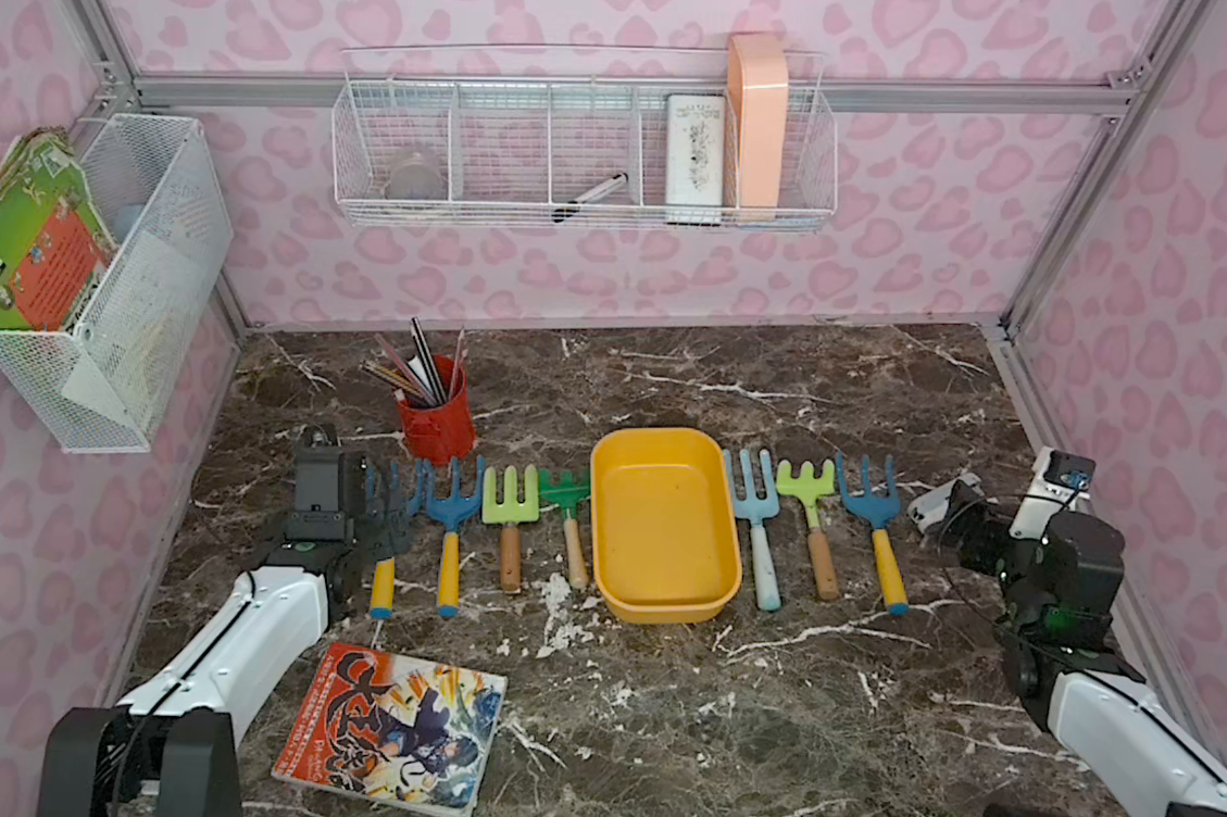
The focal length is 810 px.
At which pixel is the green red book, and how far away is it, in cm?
(32, 248), 73.7 cm
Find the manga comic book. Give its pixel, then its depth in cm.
(392, 728), 84.6 cm
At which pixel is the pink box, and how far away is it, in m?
(758, 64), 0.835 m
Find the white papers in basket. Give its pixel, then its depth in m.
(123, 367), 0.837 m
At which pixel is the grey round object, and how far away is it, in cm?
(414, 178), 99.0 cm
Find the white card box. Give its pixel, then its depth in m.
(695, 125), 0.935 m
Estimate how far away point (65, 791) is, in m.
0.428
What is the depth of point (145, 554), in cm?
103.4
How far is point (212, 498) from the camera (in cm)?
105.2
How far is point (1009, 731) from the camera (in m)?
0.852
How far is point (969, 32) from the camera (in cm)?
94.3
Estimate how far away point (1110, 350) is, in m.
1.085
